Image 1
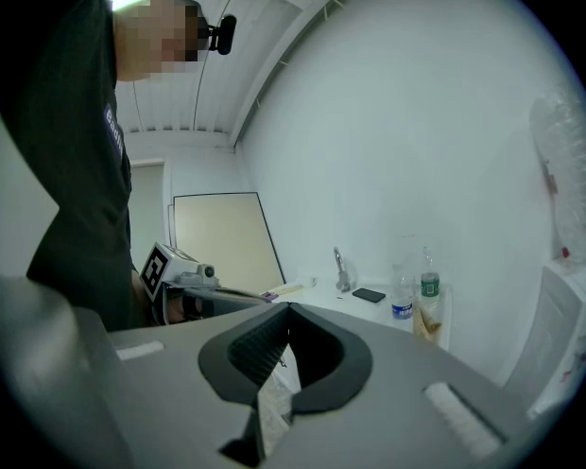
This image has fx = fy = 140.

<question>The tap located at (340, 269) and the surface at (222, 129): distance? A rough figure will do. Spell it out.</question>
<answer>Two hundred fifty-three centimetres.</answer>
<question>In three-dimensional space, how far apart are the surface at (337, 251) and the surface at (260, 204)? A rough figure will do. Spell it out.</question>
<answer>One hundred nineteen centimetres.</answer>
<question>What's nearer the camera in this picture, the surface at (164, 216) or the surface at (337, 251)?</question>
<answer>The surface at (337, 251).</answer>
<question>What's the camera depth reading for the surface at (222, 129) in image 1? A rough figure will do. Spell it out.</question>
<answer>One hundred eighty centimetres.</answer>
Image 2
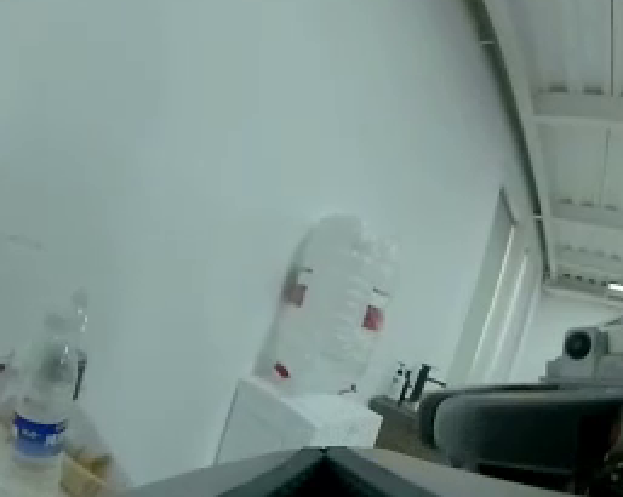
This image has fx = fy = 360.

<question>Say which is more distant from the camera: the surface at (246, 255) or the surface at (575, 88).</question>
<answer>The surface at (575, 88).</answer>
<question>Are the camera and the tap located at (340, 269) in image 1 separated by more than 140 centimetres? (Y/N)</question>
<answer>N.</answer>
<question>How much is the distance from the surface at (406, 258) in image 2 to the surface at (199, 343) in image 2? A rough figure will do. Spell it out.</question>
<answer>One hundred two centimetres.</answer>
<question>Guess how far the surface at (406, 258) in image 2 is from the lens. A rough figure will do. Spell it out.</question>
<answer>One hundred fifty-six centimetres.</answer>
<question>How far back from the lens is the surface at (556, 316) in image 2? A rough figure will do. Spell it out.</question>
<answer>Four hundred thirty-six centimetres.</answer>
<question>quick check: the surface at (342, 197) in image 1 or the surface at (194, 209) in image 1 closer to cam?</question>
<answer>The surface at (342, 197) in image 1.</answer>
